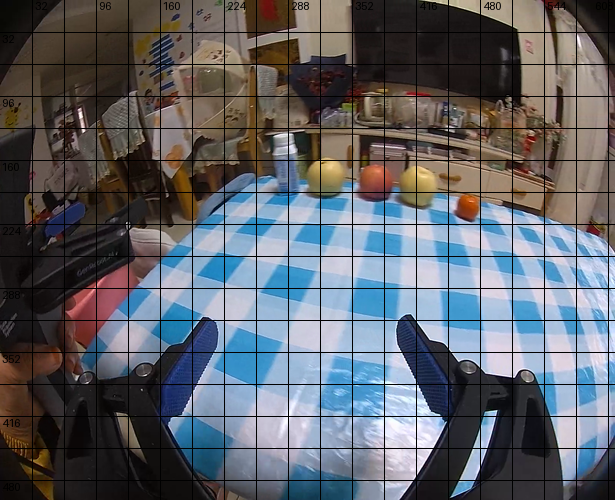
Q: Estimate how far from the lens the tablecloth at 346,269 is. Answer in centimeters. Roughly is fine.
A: It's roughly 31 cm from the lens.
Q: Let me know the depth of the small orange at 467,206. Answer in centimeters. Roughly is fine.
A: 37 cm or so.
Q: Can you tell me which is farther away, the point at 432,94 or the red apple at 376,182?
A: The point at 432,94 is further.
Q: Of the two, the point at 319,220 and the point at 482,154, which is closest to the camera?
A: It's the point at 319,220.
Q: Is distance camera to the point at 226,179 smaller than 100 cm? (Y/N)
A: N
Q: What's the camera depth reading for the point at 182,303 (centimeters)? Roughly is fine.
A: I'd estimate 28 cm.
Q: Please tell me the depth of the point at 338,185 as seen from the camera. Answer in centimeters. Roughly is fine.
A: Its depth is about 47 cm.
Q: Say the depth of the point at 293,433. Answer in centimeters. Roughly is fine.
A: The point at 293,433 sits about 16 cm away.
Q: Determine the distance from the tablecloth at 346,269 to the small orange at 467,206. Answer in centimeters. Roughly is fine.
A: Close to 28 cm.
